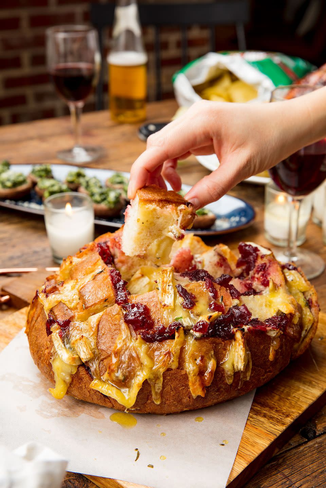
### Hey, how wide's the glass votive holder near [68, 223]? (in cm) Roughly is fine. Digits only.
5

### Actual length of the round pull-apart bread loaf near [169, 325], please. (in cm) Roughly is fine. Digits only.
23

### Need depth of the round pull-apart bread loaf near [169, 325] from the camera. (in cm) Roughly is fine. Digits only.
66

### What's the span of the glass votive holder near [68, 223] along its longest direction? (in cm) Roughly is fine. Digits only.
8

